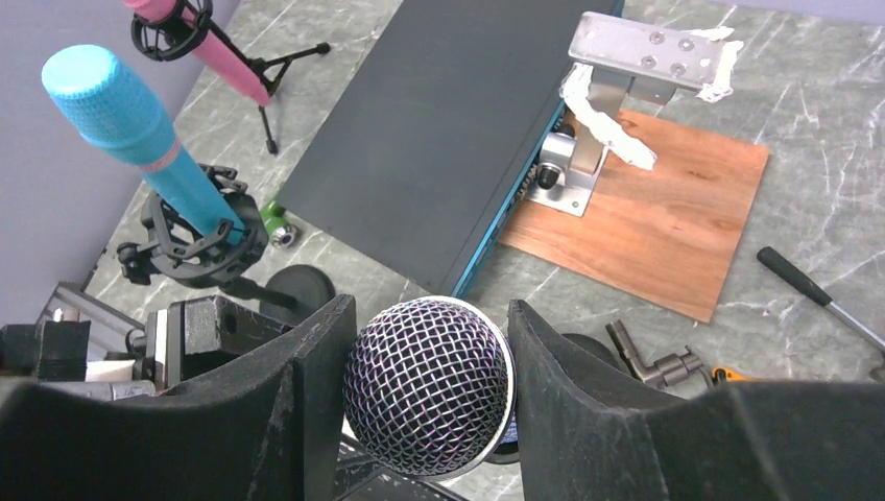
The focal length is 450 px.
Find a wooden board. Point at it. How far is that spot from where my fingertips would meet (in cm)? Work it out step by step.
Where the fingertips would meet: at (433, 305), depth ≈ 14.9 cm
Wooden board: at (649, 242), depth ≈ 52.7 cm
Forward = object depth − fingertip depth = 52.7 − 14.9 = 37.8 cm
Right of the fingertips ≈ 23.8 cm
Down from the fingertips ≈ -2.5 cm
Straight-line distance = √(forward² + right² + down²) = √(37.8² + 23.8² + (-2.5)²) = 44.7 cm
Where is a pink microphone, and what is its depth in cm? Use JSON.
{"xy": [186, 33], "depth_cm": 47.5}
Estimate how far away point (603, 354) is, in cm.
51.5
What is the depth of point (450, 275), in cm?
52.0
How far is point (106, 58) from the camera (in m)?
0.233
